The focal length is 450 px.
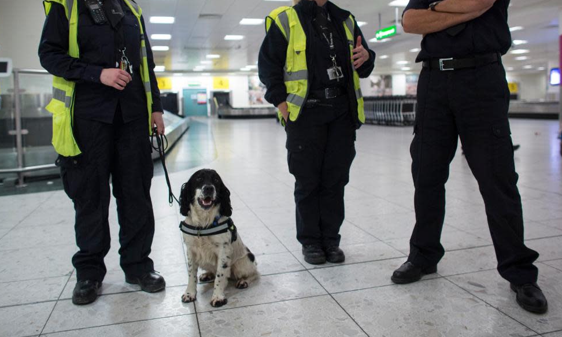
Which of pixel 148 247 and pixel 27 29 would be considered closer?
pixel 148 247

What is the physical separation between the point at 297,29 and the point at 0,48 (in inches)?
331

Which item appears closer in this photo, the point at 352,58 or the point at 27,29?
the point at 352,58

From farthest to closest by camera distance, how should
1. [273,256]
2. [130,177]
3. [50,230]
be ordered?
[50,230] → [273,256] → [130,177]

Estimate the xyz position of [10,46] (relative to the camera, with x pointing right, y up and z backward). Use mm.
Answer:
(-5230, 2361, -8770)

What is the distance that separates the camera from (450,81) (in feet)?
7.50

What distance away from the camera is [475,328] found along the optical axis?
196 centimetres

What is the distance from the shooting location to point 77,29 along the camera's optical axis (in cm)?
229

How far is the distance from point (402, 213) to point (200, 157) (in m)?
5.42

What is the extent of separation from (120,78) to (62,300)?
1212 millimetres

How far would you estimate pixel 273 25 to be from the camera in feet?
9.04

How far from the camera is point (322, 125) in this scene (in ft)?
9.19

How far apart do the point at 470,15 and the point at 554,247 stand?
177cm

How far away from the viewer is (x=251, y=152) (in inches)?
374

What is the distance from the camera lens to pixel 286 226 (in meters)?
3.79

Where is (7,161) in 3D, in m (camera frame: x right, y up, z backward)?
(-3.90, 0.10, -6.47)

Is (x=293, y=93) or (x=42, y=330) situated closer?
(x=42, y=330)

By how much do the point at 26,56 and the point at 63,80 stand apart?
25.3ft

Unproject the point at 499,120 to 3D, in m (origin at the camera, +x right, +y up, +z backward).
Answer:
(1.07, 0.23, -2.20)

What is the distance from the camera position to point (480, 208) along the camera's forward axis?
13.8ft

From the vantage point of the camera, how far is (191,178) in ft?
7.72

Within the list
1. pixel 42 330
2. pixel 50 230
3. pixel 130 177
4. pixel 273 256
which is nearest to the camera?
pixel 42 330

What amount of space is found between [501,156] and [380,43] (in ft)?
75.3
